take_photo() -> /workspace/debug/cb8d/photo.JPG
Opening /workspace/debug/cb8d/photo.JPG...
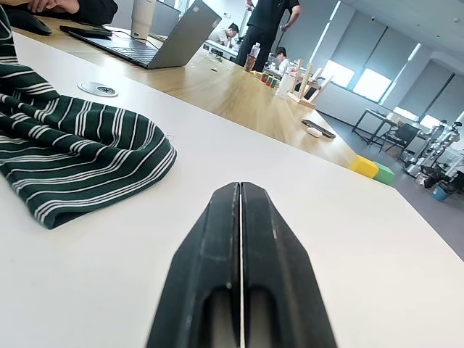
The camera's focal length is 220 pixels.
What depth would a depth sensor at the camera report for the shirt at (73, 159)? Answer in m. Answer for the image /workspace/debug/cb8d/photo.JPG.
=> 0.219 m
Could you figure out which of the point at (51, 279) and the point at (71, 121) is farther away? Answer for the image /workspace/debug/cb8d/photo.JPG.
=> The point at (71, 121)
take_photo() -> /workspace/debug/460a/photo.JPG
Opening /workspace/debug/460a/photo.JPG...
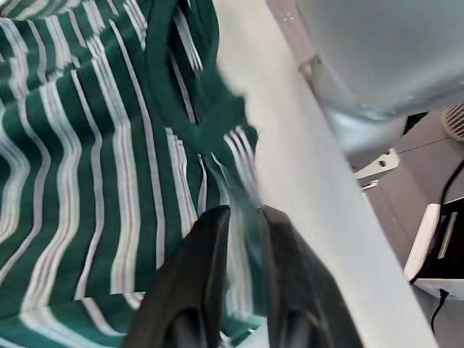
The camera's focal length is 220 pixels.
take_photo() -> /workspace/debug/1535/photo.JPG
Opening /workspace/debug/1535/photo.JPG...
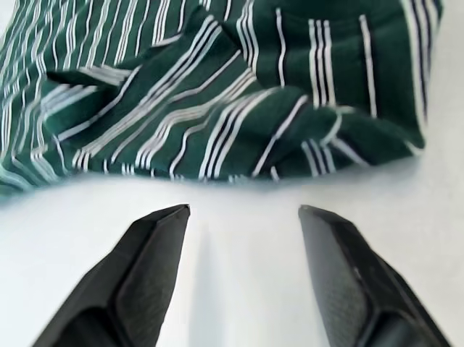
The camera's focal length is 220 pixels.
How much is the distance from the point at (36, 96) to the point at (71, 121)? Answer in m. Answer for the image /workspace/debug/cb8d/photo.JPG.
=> 0.062 m
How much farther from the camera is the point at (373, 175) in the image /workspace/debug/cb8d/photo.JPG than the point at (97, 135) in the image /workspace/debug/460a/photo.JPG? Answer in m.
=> 0.436 m
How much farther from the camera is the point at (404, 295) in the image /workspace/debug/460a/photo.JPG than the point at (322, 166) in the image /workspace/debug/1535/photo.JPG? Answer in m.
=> 0.037 m
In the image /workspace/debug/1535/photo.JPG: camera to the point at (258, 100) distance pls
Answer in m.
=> 0.105 m
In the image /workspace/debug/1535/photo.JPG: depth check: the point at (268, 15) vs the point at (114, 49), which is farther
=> The point at (114, 49)
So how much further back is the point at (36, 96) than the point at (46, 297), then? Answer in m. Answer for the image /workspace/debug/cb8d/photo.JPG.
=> 0.127 m
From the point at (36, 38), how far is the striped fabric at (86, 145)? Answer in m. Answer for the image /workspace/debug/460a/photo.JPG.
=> 0.119 m
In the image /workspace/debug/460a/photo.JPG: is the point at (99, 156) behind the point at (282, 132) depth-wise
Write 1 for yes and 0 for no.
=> 0
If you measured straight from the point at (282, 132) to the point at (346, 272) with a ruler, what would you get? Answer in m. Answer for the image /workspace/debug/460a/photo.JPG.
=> 0.109 m
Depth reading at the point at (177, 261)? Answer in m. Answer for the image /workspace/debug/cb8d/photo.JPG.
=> 0.064 m
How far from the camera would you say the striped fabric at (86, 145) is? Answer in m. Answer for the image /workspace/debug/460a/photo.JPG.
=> 0.150 m
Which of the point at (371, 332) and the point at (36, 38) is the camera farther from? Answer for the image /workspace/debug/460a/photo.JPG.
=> The point at (36, 38)
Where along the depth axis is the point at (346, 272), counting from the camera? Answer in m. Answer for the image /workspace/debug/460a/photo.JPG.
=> 0.143 m
